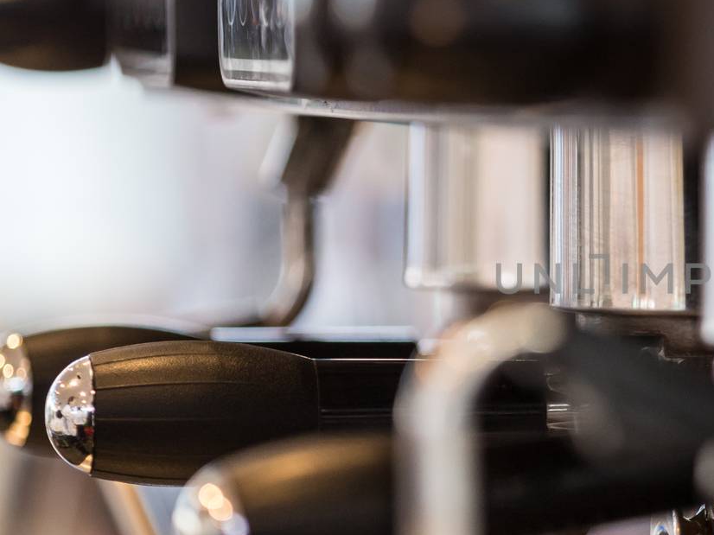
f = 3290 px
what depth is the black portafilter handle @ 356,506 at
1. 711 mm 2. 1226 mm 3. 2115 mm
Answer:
1
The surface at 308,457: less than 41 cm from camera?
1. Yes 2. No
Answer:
2
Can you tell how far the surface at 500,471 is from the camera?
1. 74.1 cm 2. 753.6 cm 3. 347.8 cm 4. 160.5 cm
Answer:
1
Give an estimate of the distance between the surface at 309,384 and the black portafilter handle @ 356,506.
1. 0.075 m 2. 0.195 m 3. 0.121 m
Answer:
2
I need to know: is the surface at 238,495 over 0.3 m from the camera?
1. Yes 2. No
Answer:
1
